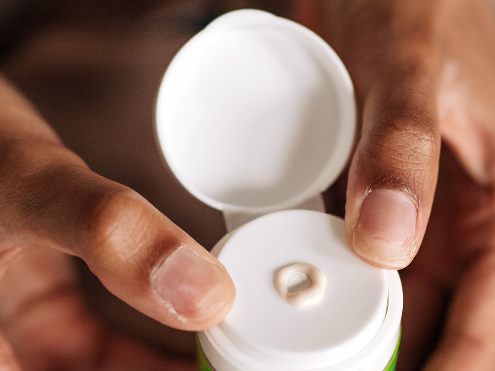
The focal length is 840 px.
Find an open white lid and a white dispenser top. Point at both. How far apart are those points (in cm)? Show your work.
Open white lid: at (255, 114), depth ≈ 17.4 cm
White dispenser top: at (271, 167), depth ≈ 17.3 cm
Offset across the image ≈ 1.2 cm
Depth offset = 17.4 − 17.3 = 0.1 cm
Total distance = √(offset across the image² + depth offset²) = √(1.2² + 0.1²) = 1.2 cm
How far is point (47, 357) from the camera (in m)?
0.22
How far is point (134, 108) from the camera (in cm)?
24.8
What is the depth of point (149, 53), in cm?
25.6
